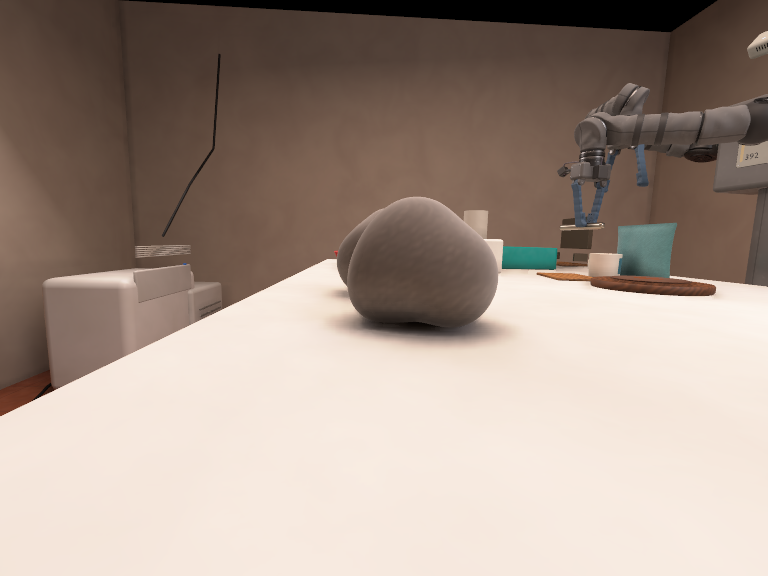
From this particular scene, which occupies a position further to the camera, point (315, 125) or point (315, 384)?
point (315, 125)

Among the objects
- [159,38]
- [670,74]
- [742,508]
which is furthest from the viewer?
[670,74]

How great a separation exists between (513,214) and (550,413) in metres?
3.310

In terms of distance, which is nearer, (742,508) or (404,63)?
(742,508)

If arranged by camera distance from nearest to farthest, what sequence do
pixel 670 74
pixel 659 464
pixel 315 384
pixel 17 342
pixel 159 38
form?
1. pixel 659 464
2. pixel 315 384
3. pixel 17 342
4. pixel 159 38
5. pixel 670 74

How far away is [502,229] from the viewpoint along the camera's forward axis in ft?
10.688

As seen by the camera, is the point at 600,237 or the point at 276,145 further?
the point at 600,237

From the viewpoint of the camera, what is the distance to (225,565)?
104 millimetres

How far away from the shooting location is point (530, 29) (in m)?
3.052

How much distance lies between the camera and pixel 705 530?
0.121 metres

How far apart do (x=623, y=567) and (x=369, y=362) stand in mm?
195

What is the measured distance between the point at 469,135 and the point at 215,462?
339.7 cm

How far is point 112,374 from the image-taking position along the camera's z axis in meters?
0.246

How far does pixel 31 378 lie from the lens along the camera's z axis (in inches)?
83.61

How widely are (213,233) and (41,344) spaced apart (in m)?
1.376

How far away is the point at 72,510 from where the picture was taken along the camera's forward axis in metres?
0.124

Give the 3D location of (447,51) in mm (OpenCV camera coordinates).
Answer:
(536, -1998, 3038)

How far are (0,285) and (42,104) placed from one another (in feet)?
3.712

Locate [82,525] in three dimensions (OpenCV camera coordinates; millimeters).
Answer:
(-98, 77, 117)

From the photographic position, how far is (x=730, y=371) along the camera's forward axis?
0.279 metres

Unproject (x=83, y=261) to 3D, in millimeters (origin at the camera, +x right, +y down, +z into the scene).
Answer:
(-2116, -187, 2533)

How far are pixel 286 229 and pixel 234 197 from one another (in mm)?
510

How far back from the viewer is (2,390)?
1.953 meters
